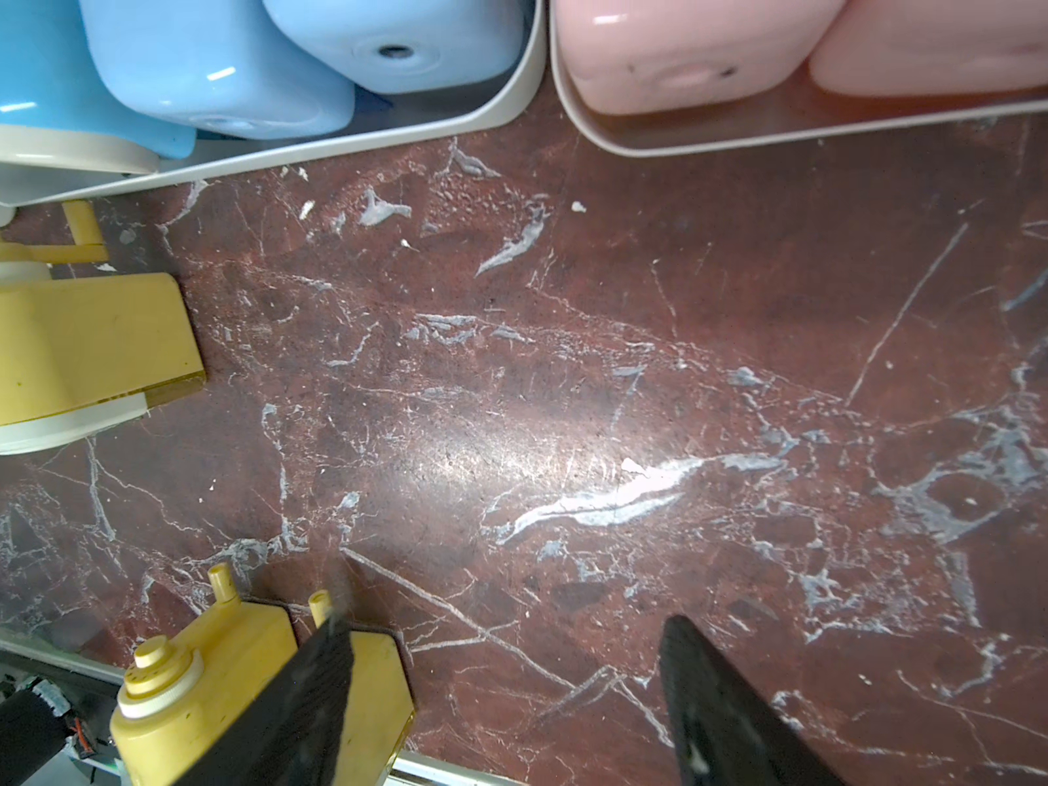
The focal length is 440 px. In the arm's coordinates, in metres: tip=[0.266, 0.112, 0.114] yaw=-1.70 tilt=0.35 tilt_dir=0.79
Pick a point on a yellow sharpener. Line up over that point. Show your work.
Yellow sharpener: at (57, 358)
Spot straight below the gripper: (574, 448)
Offset right in the image ≈ -0.210 m
Offset up in the image ≈ 0.036 m
Image right, in the arm's axes = (cos(yaw), sin(yaw)) = (cos(-1.70), sin(-1.70)) = (-0.129, -0.992)
Image up, in the arm's axes = (-sin(yaw), cos(yaw)) = (0.992, -0.129)
Move = offset right × image right + offset up × image up = -0.210 × (-0.129, -0.992) + 0.036 × (0.992, -0.129) = (0.063, 0.204) m
Target = tip + move = (0.266, 0.112) + (0.063, 0.204) = (0.329, 0.316) m
Length of the move = √(0.063² + 0.204²) = 0.214 m
Already lined up (within 0.02 m)? 0.214 ≥ 0.02, so no
